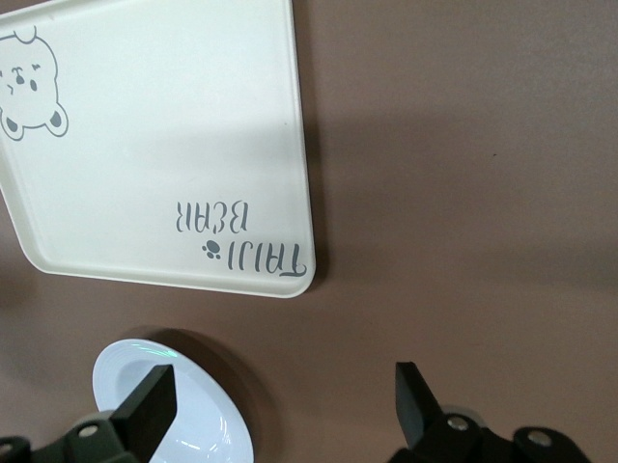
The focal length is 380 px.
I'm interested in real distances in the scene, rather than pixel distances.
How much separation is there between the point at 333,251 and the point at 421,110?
128mm

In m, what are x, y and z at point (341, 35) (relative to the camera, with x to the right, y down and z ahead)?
(0.021, -0.137, 0.257)

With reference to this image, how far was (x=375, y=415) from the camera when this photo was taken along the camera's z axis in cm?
35.1

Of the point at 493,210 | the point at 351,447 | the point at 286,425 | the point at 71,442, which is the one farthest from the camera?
the point at 286,425

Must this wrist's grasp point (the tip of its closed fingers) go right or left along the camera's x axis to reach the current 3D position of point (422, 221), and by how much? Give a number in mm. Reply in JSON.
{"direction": "right", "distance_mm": 93}

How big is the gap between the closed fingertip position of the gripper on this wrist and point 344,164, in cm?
16.9

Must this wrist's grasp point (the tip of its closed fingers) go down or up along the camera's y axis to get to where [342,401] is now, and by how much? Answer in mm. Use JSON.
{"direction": "down", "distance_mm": 104}

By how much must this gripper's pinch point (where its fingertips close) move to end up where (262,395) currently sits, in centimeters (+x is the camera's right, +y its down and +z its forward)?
(-4.2, 11.5, 23.5)

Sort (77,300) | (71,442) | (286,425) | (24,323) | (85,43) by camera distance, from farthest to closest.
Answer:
1. (24,323)
2. (77,300)
3. (286,425)
4. (85,43)
5. (71,442)

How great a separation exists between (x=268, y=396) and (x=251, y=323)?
0.290 ft

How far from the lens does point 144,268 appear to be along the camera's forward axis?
0.398 meters

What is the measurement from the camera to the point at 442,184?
0.264 meters

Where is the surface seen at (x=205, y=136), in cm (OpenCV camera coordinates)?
(-9.1, -8.3, 31.9)

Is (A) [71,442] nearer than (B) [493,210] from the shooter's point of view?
Yes

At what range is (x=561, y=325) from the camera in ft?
0.869

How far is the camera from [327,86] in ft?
0.890

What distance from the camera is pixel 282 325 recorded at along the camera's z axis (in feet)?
1.173

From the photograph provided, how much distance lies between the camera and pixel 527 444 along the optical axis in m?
0.094

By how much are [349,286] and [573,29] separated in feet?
0.744

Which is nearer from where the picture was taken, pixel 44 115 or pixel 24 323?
pixel 44 115

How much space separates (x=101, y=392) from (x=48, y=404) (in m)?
0.215

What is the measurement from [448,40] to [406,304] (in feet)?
0.633

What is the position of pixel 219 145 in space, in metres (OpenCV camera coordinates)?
(-0.078, -0.075, 0.317)

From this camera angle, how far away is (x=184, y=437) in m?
0.452

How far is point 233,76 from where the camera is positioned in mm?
292

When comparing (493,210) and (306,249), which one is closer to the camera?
(493,210)

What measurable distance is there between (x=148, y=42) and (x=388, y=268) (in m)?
0.274
